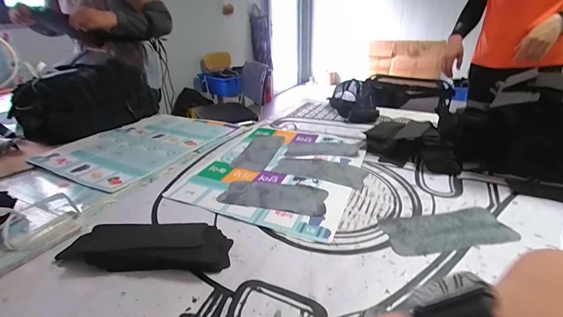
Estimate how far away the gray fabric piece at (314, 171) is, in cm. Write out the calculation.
Edge pixels: (278, 162), (364, 179)
True size: about 21.9 cm
Size in pixels = sqrt((364 - 278)^2 + (179 - 162)^2) = 88 px
Focal length: about 300 px
Distance = focal length * true size / size in pixels = 300 * 21.9 / 88 = 74.7 cm
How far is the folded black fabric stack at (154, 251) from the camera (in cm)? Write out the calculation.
Edge pixels: (55, 256), (230, 258)
True size: about 29.5 cm
Size in pixels = sqrt((230 - 55)^2 + (258 - 256)^2) = 175 px
Distance = focal length * true size / size in pixels = 300 * 29.5 / 175 = 50.6 cm
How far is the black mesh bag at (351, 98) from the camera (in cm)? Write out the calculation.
Edge pixels: (329, 101), (375, 101)
True size: about 17.8 cm
Size in pixels = 375 - 329 = 46 px
Distance = focal length * true size / size in pixels = 300 * 17.8 / 46 = 116.1 cm
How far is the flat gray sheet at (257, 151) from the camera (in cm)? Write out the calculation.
Edge pixels: (230, 166), (284, 137)
True size: about 17.8 cm
Size in pixels = sqrt((284 - 230)^2 + (166 - 137)^2) = 61 px
Distance = focal length * true size / size in pixels = 300 * 17.8 / 61 = 87.5 cm
